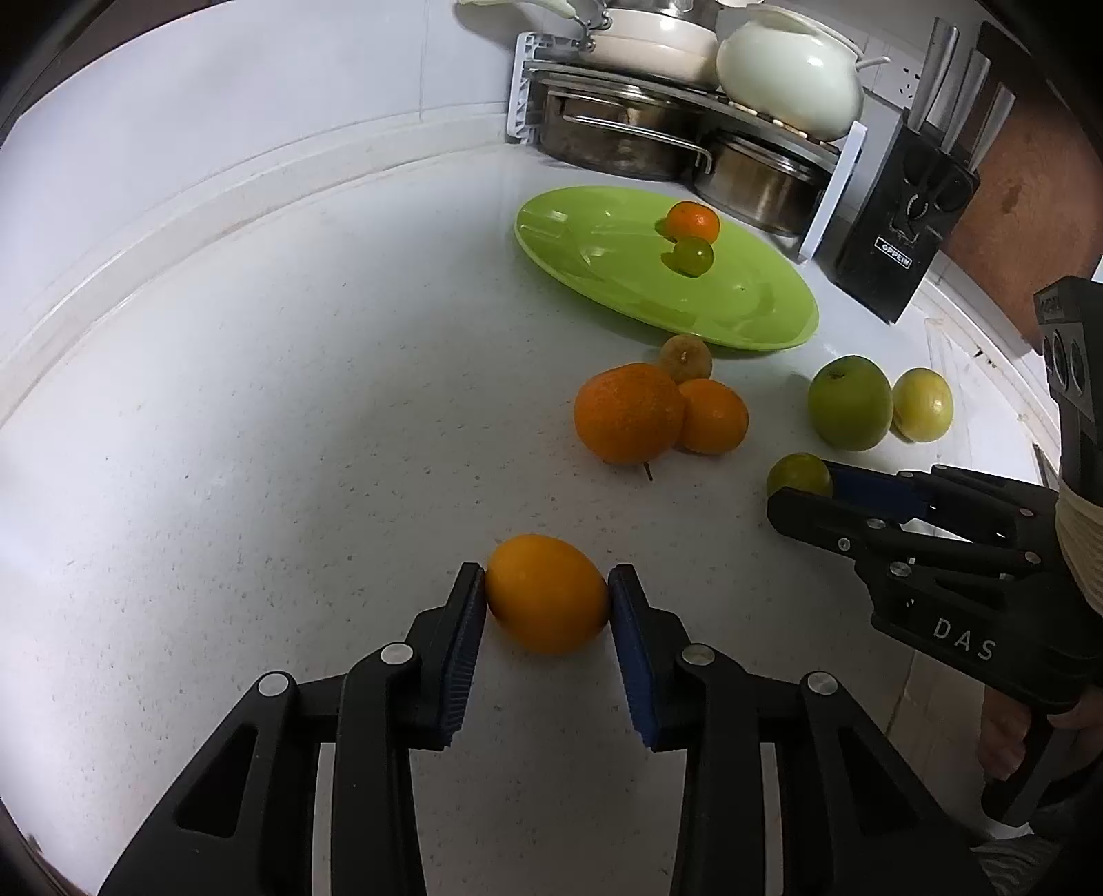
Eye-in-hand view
The width across the orange fruit works out to 3.0 centimeters.
The range from the camera to the orange fruit is 10.6 centimeters.
